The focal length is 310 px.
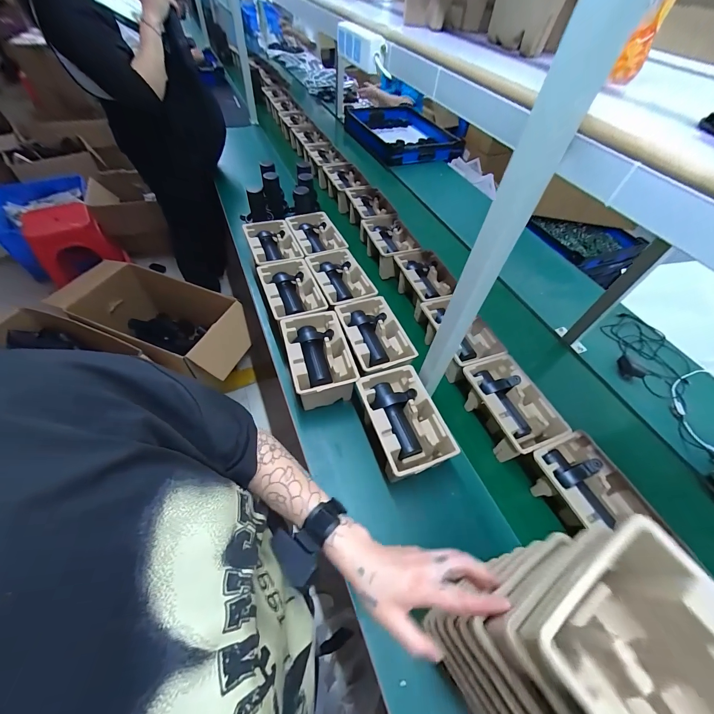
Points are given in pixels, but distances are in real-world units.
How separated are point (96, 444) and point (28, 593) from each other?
7.8cm

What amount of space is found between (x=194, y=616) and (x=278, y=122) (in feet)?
7.666

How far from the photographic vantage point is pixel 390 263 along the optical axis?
1018 mm

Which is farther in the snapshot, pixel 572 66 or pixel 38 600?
pixel 572 66

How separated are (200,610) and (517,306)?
3.993 ft

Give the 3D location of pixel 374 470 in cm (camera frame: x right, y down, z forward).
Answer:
(4.5, 28.7, 77.8)

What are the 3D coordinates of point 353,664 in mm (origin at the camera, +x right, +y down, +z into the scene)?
(-11, 947, 944)

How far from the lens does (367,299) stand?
853 mm

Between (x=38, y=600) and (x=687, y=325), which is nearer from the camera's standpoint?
(x=38, y=600)

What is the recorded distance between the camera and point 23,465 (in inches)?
6.45

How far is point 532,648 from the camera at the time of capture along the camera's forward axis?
0.217 meters

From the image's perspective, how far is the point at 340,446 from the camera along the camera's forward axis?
789 millimetres

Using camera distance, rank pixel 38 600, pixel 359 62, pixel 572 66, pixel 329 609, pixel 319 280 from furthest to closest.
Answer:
pixel 329 609
pixel 319 280
pixel 359 62
pixel 572 66
pixel 38 600

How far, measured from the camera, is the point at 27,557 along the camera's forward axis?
14.9 cm

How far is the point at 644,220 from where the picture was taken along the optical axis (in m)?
0.293

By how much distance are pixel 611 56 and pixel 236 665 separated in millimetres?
578

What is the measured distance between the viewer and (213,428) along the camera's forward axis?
1.094 ft

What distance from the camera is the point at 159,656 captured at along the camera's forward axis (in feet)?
0.573

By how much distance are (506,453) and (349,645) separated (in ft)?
2.810

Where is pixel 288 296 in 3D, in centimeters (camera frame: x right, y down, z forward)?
(-19.4, -17.3, 87.5)

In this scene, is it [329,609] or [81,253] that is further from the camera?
[81,253]

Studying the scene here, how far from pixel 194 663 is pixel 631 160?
0.530m

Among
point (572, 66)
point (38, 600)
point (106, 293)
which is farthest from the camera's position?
point (106, 293)
